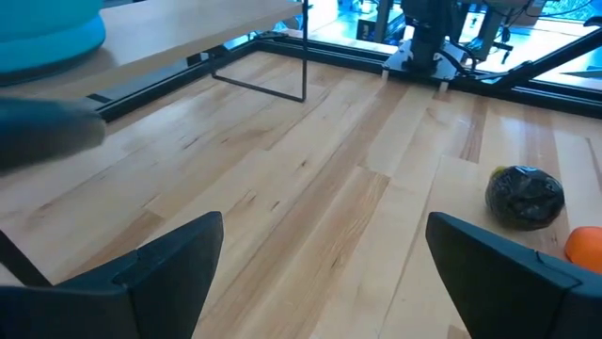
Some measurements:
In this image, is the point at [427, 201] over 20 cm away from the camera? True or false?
True.
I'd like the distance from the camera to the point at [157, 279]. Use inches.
2.6 in.
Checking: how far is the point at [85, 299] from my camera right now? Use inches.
1.8 in.
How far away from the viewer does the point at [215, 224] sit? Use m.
0.097 m.
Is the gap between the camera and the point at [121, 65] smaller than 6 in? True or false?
False.
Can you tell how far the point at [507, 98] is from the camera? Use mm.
516 mm.
